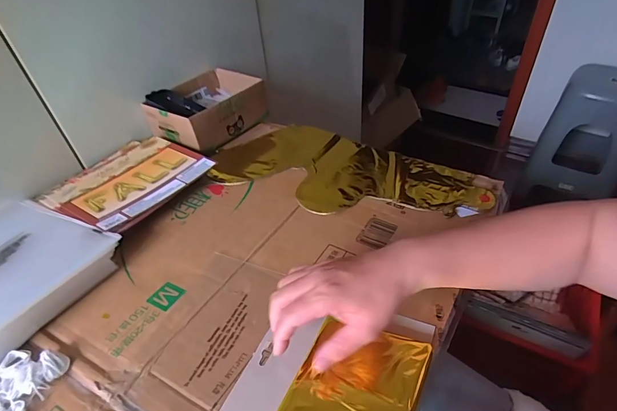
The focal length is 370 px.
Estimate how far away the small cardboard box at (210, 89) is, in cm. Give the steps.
Endpoints: (153, 133), (263, 80)
Actual size ≈ 22.3 cm
Size in the image = √((263 − 153)² + (133 − 80)²) = 122 px
Distance from the camera = focal length × actual size / size in the image = 370 × 22.3 / 122 = 67.6 cm
